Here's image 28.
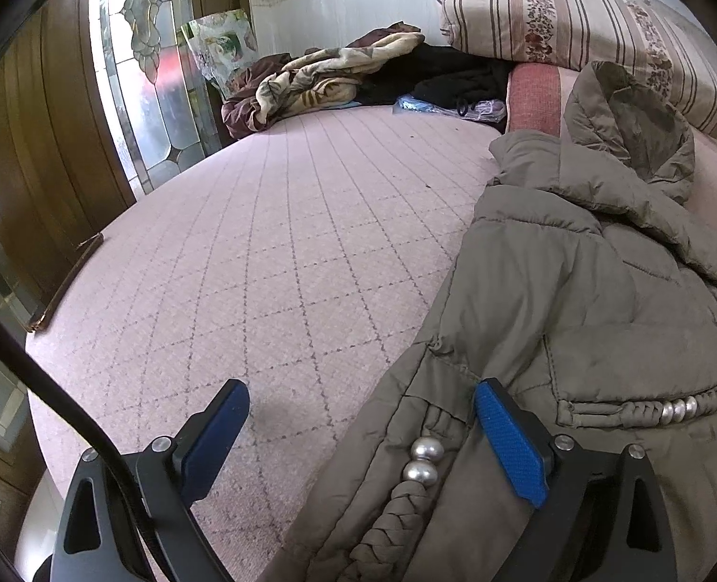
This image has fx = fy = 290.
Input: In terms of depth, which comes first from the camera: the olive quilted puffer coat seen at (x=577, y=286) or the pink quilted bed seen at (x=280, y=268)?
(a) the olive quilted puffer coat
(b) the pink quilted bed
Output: a
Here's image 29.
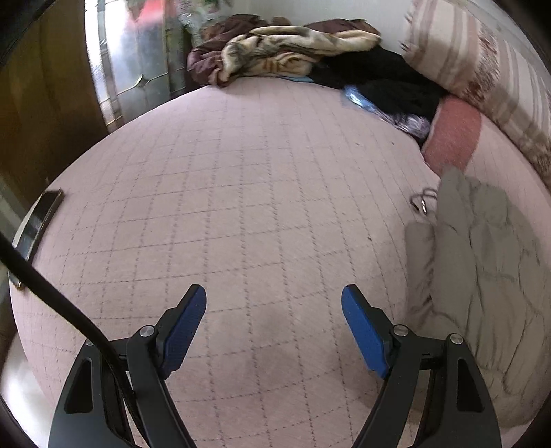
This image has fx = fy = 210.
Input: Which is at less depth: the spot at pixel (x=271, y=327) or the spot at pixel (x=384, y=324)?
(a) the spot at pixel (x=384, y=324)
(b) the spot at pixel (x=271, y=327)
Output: a
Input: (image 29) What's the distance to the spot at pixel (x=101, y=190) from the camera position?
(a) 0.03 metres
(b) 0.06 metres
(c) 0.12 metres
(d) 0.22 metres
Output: d
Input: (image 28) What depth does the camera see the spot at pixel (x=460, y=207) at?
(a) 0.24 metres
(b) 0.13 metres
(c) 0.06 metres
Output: a
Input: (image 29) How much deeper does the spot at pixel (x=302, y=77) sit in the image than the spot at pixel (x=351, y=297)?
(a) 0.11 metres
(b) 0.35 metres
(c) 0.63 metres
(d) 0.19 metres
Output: b
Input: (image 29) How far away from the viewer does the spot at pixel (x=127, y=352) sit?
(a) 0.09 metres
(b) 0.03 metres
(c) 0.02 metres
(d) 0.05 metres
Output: d
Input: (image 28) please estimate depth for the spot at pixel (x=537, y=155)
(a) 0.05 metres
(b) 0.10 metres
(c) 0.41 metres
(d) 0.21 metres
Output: d
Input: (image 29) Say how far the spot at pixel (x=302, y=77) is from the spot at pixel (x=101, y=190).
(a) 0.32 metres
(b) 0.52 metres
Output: b
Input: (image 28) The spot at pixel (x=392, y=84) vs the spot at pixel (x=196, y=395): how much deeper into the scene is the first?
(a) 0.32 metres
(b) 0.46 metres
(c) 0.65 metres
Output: b
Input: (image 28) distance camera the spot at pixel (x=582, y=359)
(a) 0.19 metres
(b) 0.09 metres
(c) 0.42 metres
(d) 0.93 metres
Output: b
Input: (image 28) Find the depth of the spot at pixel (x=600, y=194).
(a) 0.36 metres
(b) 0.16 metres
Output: b
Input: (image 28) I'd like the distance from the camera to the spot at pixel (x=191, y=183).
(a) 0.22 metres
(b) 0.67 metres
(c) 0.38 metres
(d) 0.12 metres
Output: c
